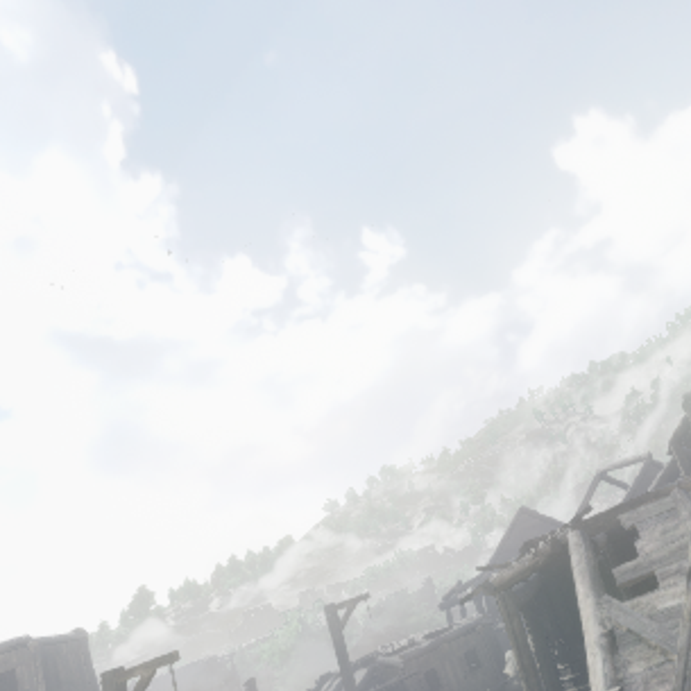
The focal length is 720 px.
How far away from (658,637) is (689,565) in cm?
988

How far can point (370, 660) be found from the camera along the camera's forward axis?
1525 inches

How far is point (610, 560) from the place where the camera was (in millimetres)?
19563

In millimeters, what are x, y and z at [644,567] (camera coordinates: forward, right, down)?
(13707, 5936, 4392)

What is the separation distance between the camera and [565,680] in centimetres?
1926

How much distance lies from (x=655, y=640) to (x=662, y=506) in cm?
422

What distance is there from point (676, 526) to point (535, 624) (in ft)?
18.5

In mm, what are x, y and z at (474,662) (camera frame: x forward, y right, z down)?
(37346, 6890, 16030)

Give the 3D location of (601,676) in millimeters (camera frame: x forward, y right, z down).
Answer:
(11582, 4227, 5377)

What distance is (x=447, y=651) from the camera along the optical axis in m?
35.4

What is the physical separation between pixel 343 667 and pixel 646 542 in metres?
12.6

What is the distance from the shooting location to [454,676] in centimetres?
3501

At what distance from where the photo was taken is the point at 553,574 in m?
20.6

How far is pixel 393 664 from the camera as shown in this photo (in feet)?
115

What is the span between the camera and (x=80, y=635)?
121 ft

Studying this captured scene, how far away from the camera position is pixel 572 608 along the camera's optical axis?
2213 centimetres
